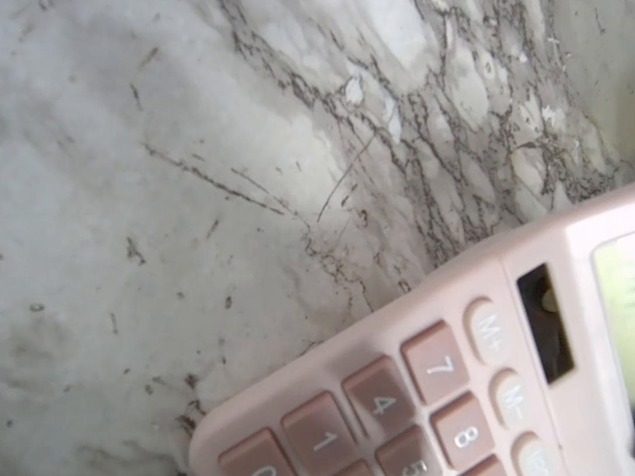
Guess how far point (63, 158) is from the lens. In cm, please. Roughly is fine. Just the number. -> 9
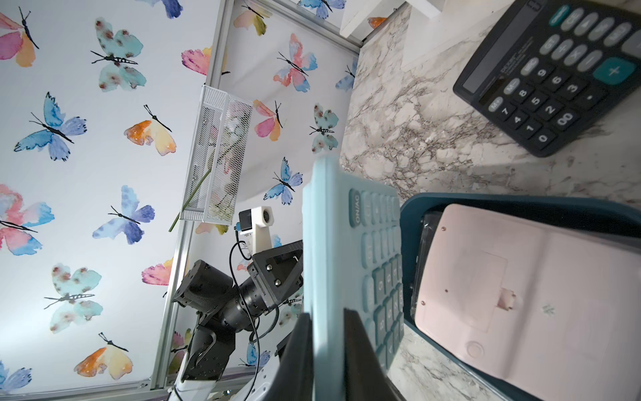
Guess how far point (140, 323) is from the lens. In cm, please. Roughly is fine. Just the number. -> 59
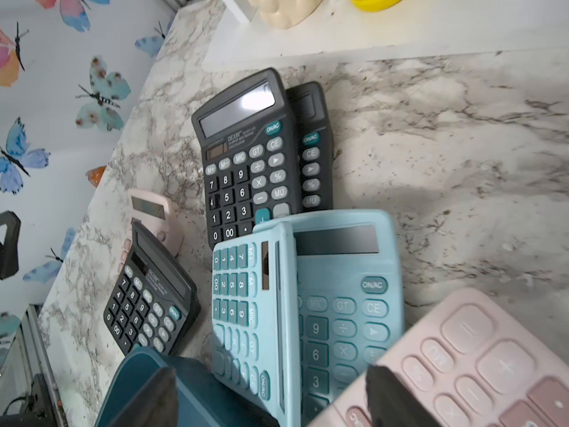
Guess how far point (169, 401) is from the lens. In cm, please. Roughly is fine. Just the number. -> 9
